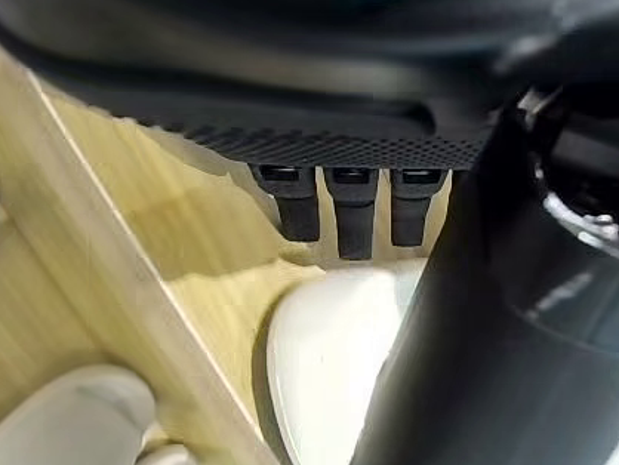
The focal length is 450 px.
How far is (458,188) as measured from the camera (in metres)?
0.067

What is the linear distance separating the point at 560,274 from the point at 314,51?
0.038 meters

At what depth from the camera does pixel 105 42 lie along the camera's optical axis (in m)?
0.053

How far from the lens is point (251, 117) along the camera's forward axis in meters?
0.061

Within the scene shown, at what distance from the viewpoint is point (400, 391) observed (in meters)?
0.075

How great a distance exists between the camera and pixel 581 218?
0.164 ft

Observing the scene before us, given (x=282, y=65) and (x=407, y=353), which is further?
(x=407, y=353)

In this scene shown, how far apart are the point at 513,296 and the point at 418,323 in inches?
0.83

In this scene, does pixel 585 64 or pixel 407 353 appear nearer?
pixel 585 64

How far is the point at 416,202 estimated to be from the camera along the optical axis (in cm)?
13.1

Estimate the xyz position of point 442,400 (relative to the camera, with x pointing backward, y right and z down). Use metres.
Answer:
(-0.066, 0.020, 0.026)

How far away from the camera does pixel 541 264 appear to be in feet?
0.165

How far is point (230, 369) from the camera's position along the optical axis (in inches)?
6.11

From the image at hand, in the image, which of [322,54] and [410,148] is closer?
[322,54]

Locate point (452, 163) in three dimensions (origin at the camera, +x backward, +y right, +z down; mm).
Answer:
(-76, 25, -12)

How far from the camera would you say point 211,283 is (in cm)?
15.7

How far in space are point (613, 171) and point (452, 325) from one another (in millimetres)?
30

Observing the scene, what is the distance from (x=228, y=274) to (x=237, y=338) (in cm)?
2.2

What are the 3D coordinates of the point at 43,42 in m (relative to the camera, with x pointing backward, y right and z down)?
(-0.056, -0.028, -0.021)

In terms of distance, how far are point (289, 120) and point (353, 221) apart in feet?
0.279

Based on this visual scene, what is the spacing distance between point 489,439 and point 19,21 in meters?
0.078
